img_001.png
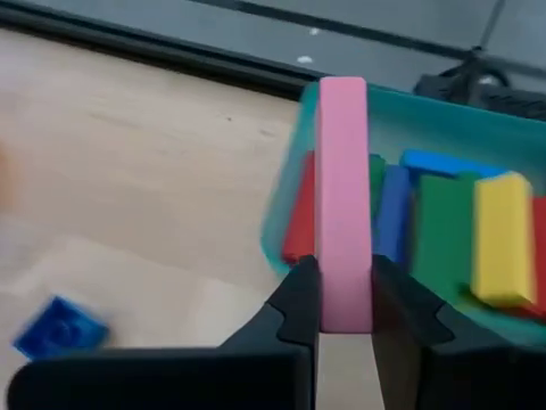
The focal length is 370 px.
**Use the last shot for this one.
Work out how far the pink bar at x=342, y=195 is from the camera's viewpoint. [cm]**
Depth: 10.2 cm.

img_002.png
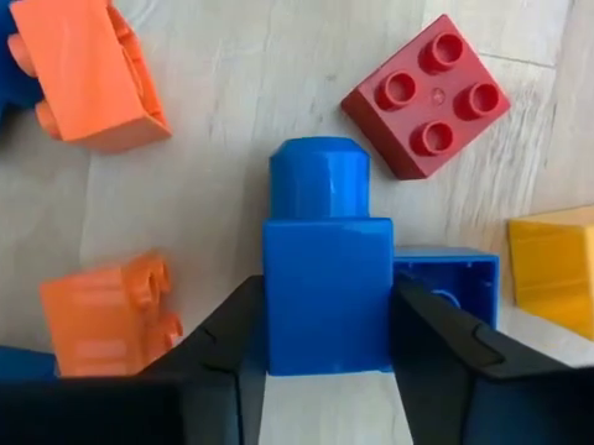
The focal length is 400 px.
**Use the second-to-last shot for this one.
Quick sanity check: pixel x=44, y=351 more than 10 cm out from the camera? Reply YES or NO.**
YES.

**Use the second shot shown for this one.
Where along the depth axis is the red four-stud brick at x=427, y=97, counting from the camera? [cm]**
Roughly 10.6 cm from the viewpoint.

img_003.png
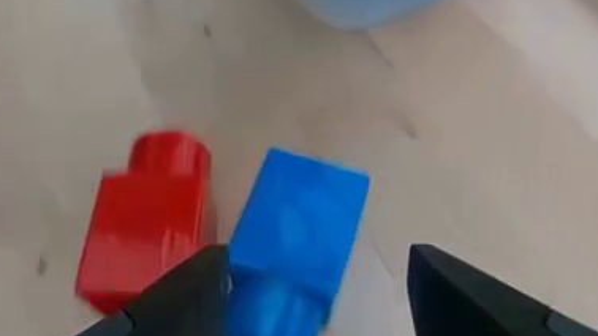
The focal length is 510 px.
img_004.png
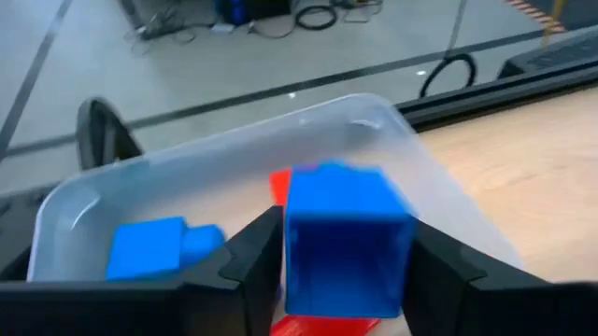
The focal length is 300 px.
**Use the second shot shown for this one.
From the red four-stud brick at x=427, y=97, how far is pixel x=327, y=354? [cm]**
~7.0 cm

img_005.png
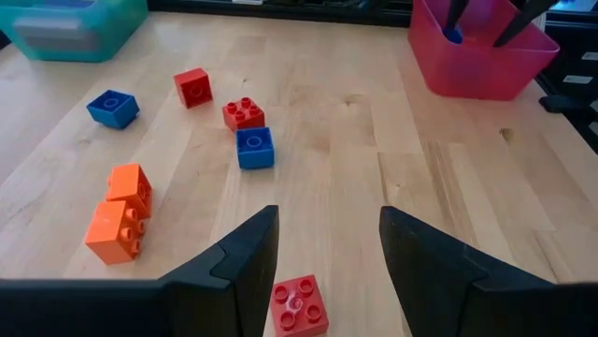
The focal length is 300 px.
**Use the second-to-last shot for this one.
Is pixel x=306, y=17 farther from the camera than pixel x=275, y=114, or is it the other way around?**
Pixel x=306, y=17 lies farther out.

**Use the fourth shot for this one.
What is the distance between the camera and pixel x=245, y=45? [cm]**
191.8 cm, roughly.

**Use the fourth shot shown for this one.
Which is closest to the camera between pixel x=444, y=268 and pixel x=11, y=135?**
Going with pixel x=444, y=268.

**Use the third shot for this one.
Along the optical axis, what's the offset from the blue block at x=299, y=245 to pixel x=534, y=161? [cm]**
Pixel x=534, y=161 sits 5.0 cm further back.

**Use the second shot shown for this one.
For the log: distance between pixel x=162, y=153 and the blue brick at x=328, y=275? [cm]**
I'd say 6.2 cm.

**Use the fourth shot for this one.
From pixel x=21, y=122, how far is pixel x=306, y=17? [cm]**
My estimate is 180.2 cm.

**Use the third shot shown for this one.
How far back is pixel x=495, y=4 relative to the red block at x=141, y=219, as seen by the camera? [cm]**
Around 8.9 cm, I think.

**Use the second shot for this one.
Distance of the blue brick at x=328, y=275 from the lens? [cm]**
9.4 cm, roughly.

